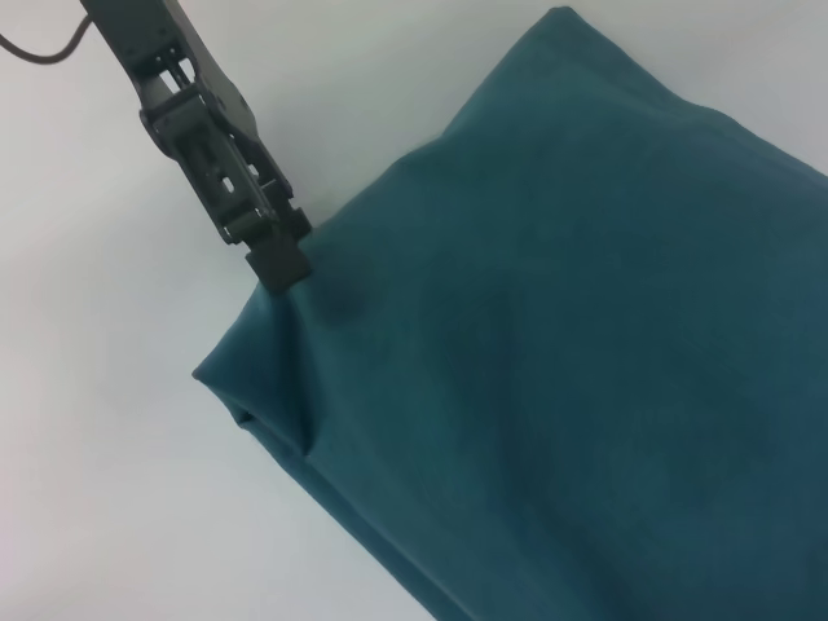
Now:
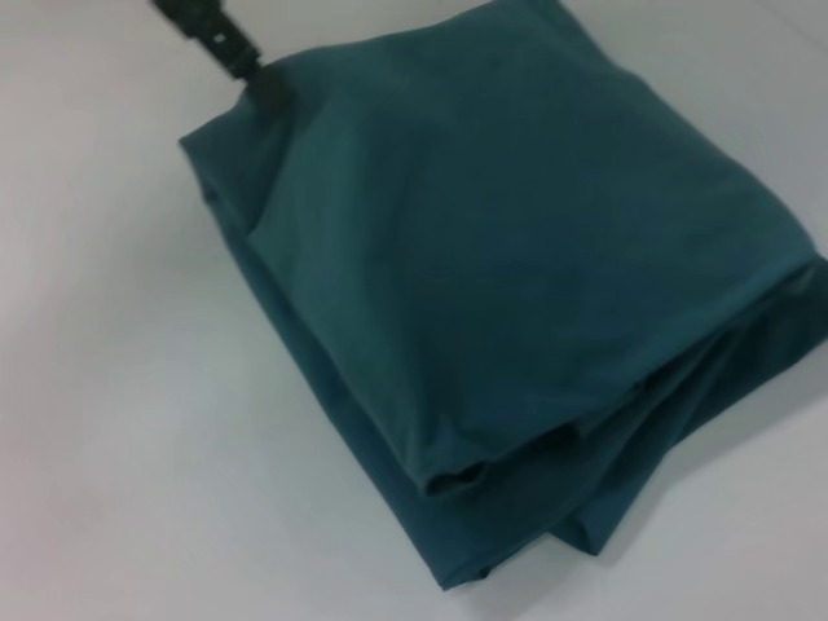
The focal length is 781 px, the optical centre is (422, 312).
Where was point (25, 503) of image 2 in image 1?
[81, 353]
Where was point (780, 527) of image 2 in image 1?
out of view
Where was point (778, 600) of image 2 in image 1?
out of view
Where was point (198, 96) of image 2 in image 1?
out of view
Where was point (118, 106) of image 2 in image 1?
out of view
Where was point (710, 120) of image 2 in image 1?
out of view
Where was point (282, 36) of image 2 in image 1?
out of view
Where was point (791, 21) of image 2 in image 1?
out of view
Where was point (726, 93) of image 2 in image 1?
out of view
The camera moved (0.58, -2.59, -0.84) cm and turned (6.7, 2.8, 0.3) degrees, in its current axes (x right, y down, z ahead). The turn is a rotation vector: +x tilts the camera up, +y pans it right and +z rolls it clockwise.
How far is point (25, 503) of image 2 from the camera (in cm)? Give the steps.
Same point in image 1: (81, 353)
Lens distortion: small
Without the rotation = (81, 353) rotated by (-6.7, -2.8, -0.3) degrees = (30, 450)
Disparity in y = 450 − 503 = -53 px
Pixels from centre = 450 − 312 = 138 px
Depth = (focal length × move down − pixels from centre × move ahead) / disparity = (781 × (-2.59) − 138 × (-0.84)) / (-53) = (-2022.79 − (-115.92)) / (-53) = -1906.87 / (-53) = 36.0 cm
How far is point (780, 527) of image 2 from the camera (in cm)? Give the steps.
Same point in image 1: out of view, so can't triangulate
Depth ≈ 32.3 cm
